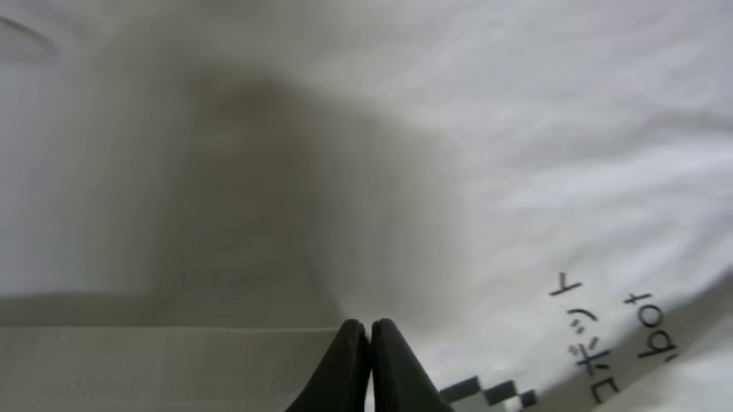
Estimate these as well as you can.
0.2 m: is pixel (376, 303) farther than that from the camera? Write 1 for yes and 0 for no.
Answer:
0
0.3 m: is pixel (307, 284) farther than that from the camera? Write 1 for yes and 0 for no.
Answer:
0
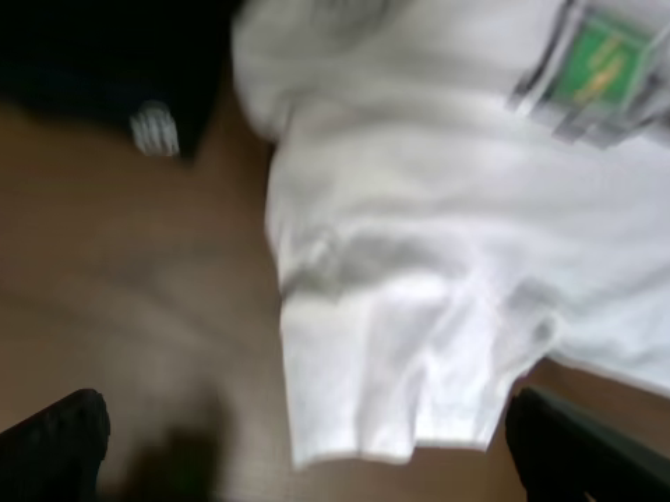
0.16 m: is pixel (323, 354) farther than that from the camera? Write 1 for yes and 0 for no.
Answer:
1
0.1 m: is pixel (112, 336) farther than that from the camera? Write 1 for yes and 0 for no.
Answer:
1
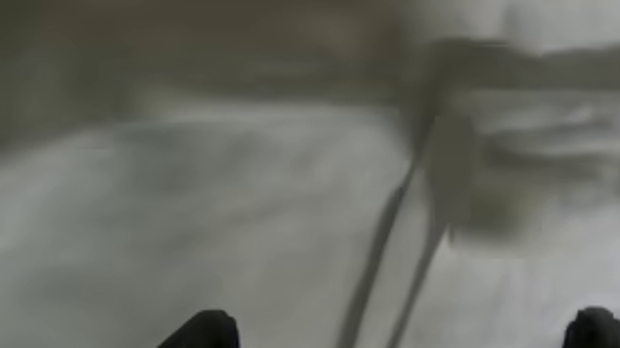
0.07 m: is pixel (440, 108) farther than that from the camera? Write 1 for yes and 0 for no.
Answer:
1
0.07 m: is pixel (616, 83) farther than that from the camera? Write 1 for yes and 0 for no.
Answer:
1
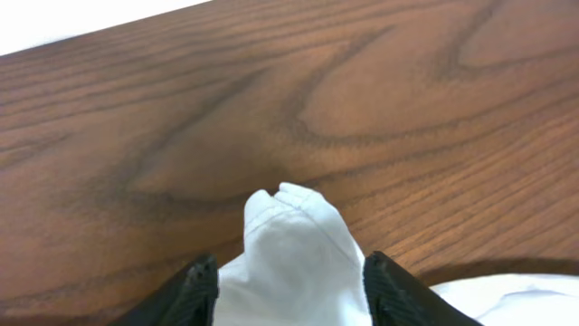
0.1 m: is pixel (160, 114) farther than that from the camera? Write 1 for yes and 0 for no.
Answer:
1
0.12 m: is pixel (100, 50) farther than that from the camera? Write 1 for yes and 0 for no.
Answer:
1
